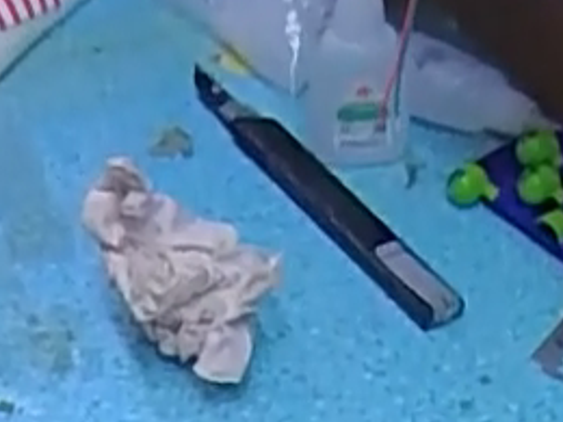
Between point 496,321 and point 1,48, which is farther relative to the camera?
point 1,48

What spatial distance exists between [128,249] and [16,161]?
0.333 ft

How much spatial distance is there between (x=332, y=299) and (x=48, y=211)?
10.4 cm

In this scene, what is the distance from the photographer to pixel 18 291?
0.399 m

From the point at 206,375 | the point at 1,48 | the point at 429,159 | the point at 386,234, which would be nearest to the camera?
the point at 206,375

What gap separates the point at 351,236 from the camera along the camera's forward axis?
40.8 centimetres

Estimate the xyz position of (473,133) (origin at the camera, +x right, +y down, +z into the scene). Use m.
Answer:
(0.068, -0.028, 0.452)

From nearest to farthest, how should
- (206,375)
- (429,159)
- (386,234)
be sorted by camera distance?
(206,375) < (386,234) < (429,159)

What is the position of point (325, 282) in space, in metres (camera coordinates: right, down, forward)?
(0.014, 0.023, 0.401)

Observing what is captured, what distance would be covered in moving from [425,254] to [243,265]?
67 millimetres

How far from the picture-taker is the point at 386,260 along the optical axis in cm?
39.4

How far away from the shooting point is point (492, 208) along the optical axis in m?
0.415

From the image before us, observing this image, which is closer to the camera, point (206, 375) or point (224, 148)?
point (206, 375)

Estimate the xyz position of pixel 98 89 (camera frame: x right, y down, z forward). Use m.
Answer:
(-0.070, -0.046, 0.493)

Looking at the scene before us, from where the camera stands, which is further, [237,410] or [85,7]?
[85,7]

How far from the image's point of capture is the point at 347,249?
409 mm

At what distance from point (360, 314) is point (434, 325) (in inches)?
0.91

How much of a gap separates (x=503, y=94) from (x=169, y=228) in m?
0.150

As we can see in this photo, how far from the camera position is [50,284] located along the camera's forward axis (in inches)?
15.80

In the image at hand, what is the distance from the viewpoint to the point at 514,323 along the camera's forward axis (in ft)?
1.250

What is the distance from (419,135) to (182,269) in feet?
0.431

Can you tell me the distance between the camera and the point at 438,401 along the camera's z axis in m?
0.357

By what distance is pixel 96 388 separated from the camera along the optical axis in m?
0.365
